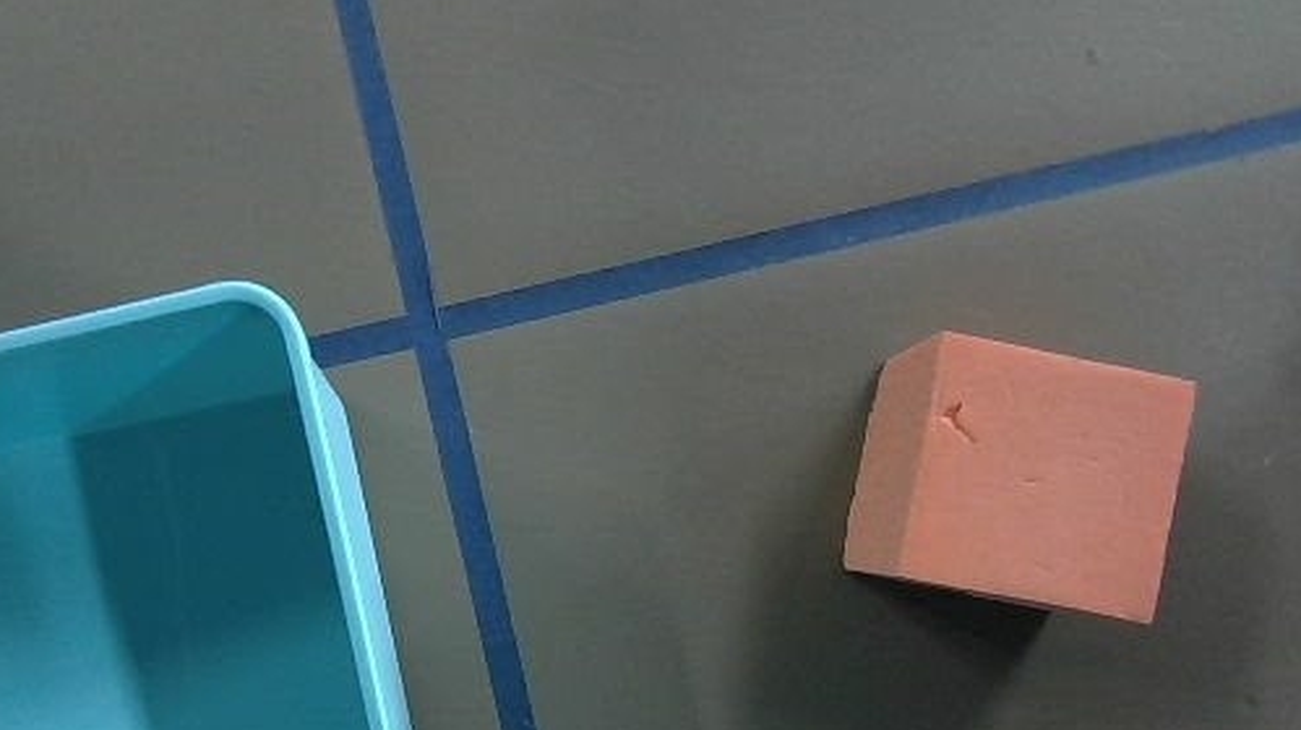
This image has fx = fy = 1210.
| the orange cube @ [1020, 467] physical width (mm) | 80 |
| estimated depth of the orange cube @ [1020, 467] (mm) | 296 |
